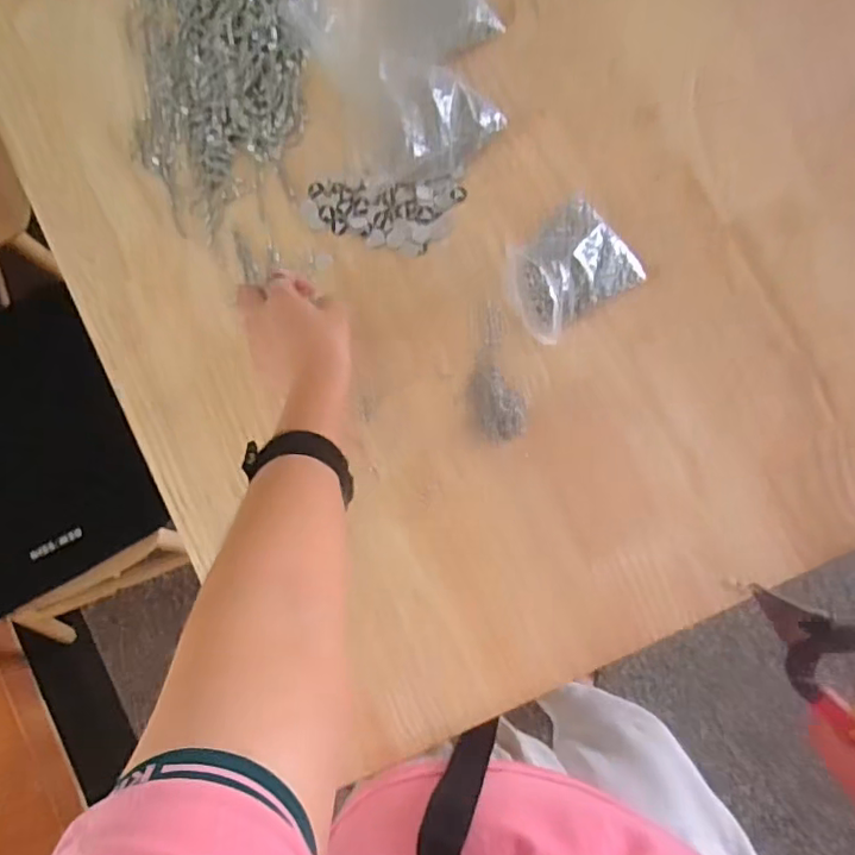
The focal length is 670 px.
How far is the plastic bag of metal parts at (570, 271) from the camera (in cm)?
54.6
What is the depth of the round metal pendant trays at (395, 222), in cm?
57.4
